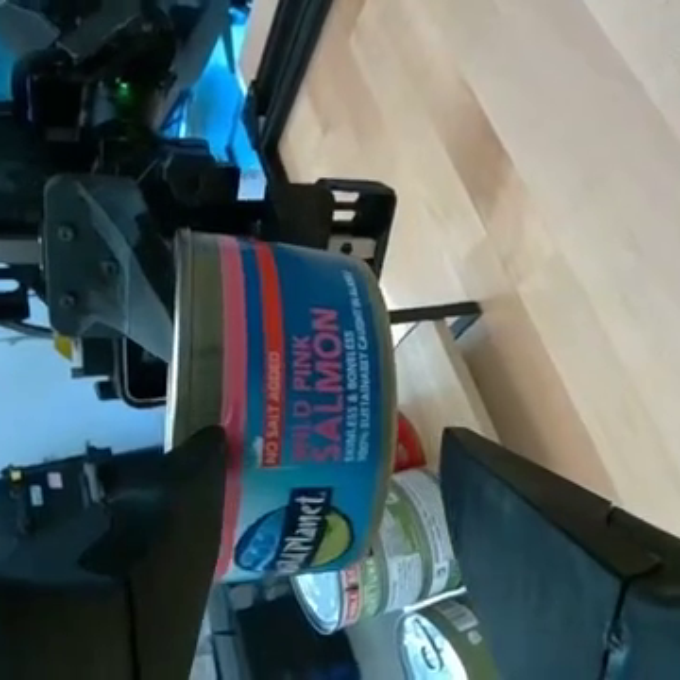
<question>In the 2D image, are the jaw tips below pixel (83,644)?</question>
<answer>No.</answer>
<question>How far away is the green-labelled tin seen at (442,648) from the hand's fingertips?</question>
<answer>The fingertips are 13.0 in from the green-labelled tin seen at (442,648).</answer>
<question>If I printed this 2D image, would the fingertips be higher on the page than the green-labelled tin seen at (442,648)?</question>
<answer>Yes.</answer>
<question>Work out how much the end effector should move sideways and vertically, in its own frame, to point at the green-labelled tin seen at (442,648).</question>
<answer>To line the gripper up with the green-labelled tin seen at (442,648) in its own frame, it should move 3.5 in right and 9.9 in down.</answer>
